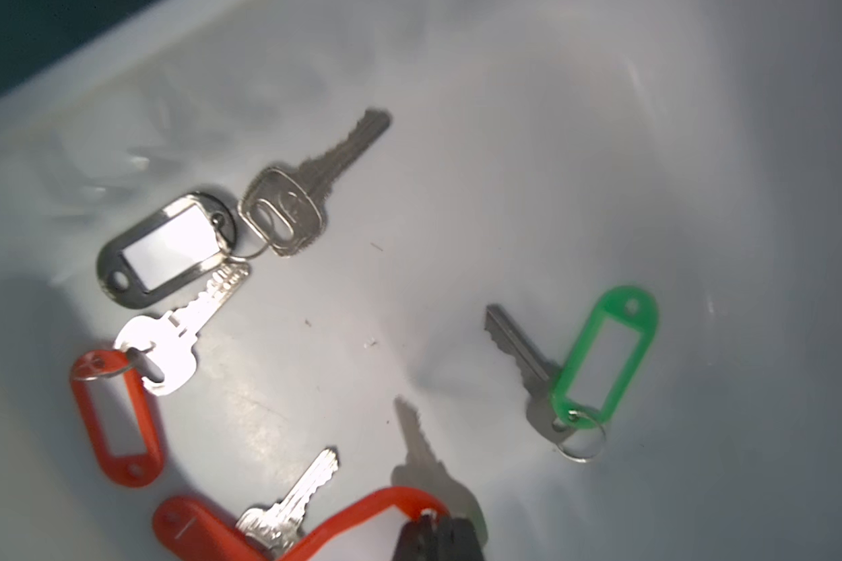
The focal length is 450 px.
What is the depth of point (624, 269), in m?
0.143
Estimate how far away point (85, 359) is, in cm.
14.1
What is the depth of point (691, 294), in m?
0.146
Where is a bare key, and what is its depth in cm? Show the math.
Position in the image: (280, 206)
Endpoints: (260, 234), (383, 110)
Span in the image = √((383 − 260)² + (234 − 110)²) = 175 px
Real span ≈ 5.0 cm
Depth = focal length × real span / span in the image = 450 × 5.0 / 175 = 12.9 cm
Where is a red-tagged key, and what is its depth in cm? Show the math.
Position in the image: (132, 470)
Endpoints: (95, 350), (141, 485)
Span in the image = √((141 − 95)² + (485 − 350)²) = 143 px
Real span ≈ 4.5 cm
Depth = focal length × real span / span in the image = 450 × 4.5 / 143 = 14.2 cm
